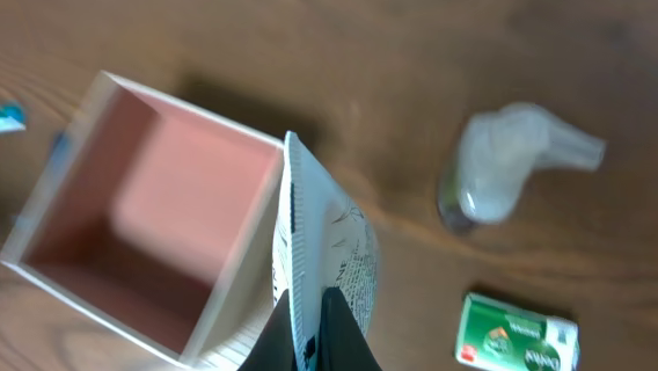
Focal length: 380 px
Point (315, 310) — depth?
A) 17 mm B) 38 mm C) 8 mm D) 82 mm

D) 82 mm

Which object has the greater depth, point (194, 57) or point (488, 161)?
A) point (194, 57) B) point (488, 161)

A) point (194, 57)

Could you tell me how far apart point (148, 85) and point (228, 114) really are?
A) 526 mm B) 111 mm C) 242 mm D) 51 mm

B) 111 mm

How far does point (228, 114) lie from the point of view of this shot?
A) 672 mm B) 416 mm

B) 416 mm

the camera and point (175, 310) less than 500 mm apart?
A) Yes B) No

A) Yes

